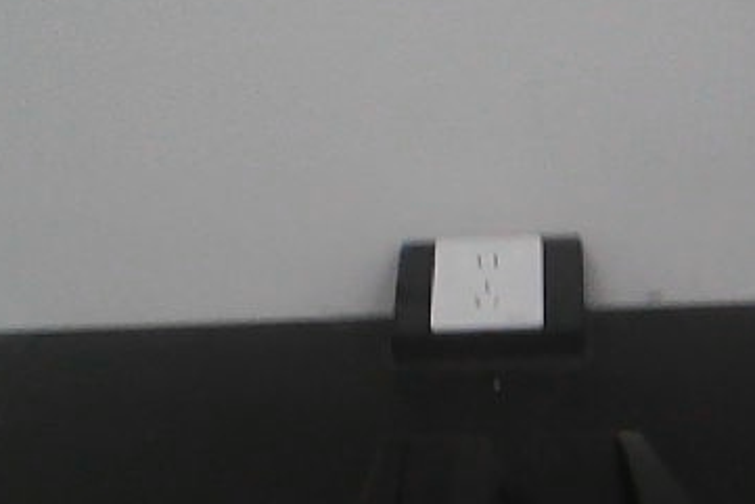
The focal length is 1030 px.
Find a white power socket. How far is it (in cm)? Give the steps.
Position in the image: (490, 279)
Opposite edges: (433, 283), (542, 283)
Span in the image = 542 − 433 = 109 px
True span ≈ 8.4 cm
Distance from the camera = focal length × true span ÷ span in the image = 1030 × 8.4 ÷ 109 = 79.4 cm
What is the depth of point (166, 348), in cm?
83.4
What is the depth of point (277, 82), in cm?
79.4
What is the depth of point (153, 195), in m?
0.833
